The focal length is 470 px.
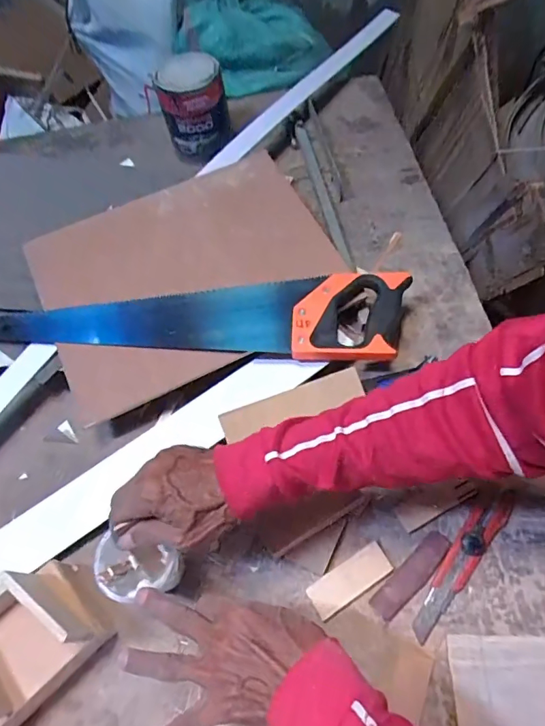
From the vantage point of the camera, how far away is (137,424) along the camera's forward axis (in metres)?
0.58

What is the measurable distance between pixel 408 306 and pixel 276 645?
0.43 meters

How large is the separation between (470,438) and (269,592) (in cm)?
27.0

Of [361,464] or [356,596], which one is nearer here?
[361,464]

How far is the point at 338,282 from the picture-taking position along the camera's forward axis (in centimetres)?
56.8

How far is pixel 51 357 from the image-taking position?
0.57m

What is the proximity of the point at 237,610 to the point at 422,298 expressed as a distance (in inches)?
17.61

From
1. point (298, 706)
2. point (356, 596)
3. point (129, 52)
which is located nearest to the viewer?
point (298, 706)

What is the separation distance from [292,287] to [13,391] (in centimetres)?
36.9

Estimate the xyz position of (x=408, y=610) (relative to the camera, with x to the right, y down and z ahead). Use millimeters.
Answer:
(133, 242, 456)

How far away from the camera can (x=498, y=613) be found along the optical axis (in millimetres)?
448

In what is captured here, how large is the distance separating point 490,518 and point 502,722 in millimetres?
173

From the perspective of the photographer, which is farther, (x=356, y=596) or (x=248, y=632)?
(x=356, y=596)

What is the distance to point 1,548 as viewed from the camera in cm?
50.6

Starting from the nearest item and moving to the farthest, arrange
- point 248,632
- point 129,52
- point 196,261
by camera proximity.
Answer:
point 248,632 < point 196,261 < point 129,52

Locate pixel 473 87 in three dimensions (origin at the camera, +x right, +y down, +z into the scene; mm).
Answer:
(325, -446, 756)

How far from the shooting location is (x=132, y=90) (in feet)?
3.69

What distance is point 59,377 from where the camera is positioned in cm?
57.2

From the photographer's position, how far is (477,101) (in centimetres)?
77.5

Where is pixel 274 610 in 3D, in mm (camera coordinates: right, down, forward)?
(1, 186, 351)

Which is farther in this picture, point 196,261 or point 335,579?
point 196,261

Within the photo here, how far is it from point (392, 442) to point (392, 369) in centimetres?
25.0

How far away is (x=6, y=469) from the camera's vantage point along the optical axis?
1.835 ft
